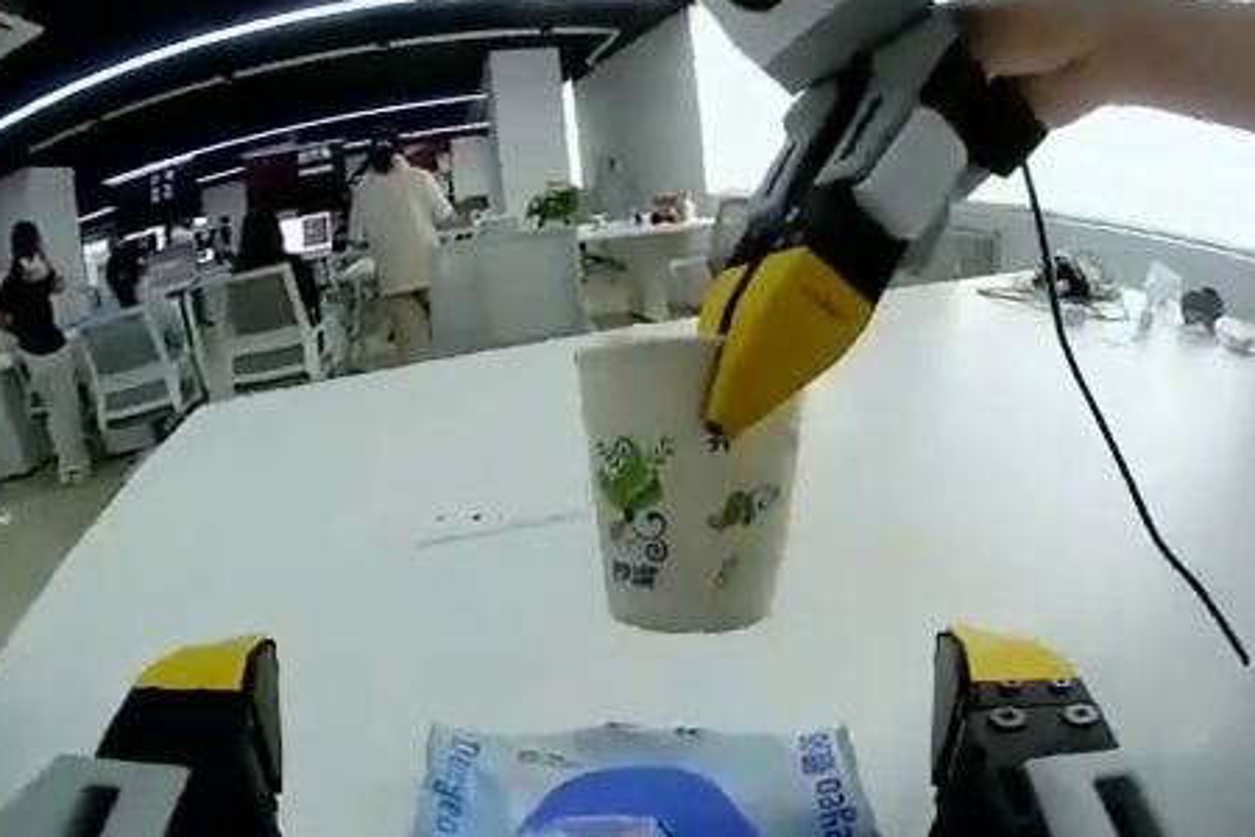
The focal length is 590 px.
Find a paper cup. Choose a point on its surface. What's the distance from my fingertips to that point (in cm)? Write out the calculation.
Where the fingertips would meet: pixel (595, 610), depth ≈ 12.4 cm
Paper cup: pixel (690, 503), depth ≈ 15.1 cm
Forward = object depth - fingertip depth = 15.1 - 12.4 = 2.7 cm
Right of the fingertips ≈ 2.4 cm
Down from the fingertips ≈ -1.9 cm
Distance = √(forward² + right² + down²) = √(2.7² + 2.4² + (-1.9)²) = 4.1 cm
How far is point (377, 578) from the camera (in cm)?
43.6
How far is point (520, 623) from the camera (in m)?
0.380
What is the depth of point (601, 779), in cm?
24.1
